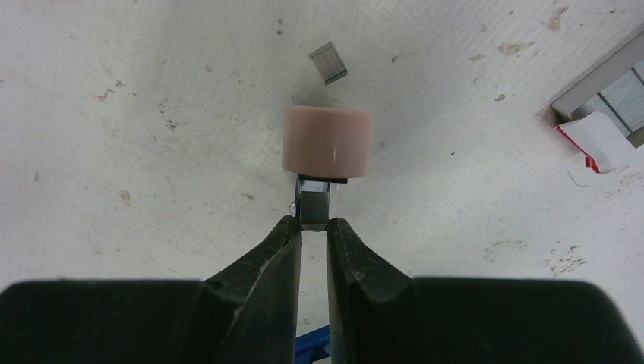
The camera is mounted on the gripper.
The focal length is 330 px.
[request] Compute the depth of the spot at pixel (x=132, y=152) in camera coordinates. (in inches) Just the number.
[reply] 6.2
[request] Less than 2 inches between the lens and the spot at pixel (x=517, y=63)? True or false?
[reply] false
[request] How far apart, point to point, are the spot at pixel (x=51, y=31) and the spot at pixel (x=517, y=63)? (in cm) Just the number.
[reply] 18.2
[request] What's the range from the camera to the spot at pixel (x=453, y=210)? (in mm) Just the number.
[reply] 180
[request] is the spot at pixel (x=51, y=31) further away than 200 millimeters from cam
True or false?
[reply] false
